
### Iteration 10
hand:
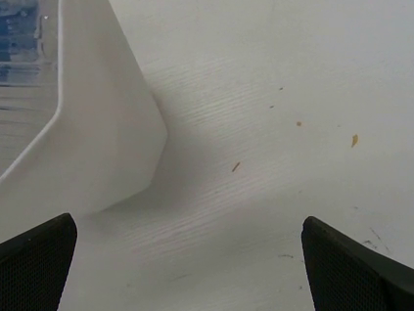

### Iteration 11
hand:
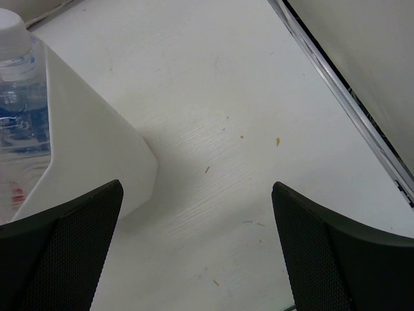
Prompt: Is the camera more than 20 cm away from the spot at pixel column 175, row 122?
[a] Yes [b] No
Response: [a] Yes

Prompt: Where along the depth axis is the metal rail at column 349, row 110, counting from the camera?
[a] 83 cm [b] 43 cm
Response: [b] 43 cm

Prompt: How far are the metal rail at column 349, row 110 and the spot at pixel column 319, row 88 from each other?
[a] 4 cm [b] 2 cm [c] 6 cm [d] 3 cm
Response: [c] 6 cm

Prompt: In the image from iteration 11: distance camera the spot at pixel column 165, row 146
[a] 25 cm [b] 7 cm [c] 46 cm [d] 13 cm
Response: [c] 46 cm

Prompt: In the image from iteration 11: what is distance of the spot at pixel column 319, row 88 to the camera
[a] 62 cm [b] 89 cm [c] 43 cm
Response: [c] 43 cm

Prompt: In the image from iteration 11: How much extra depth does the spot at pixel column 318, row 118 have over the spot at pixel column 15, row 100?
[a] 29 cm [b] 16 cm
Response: [b] 16 cm

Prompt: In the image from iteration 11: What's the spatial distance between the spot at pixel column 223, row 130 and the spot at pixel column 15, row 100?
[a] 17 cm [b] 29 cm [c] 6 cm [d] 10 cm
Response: [b] 29 cm

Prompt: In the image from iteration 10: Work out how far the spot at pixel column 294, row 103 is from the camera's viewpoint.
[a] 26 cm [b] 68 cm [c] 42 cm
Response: [c] 42 cm

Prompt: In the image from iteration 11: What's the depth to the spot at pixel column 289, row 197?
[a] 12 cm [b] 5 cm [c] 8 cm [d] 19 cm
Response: [a] 12 cm

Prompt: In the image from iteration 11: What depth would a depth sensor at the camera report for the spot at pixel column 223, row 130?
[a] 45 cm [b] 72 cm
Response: [a] 45 cm

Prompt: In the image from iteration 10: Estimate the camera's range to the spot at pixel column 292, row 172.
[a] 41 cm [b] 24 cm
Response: [a] 41 cm

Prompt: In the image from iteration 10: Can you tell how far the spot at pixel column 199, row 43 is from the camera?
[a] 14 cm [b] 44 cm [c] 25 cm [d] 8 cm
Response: [b] 44 cm

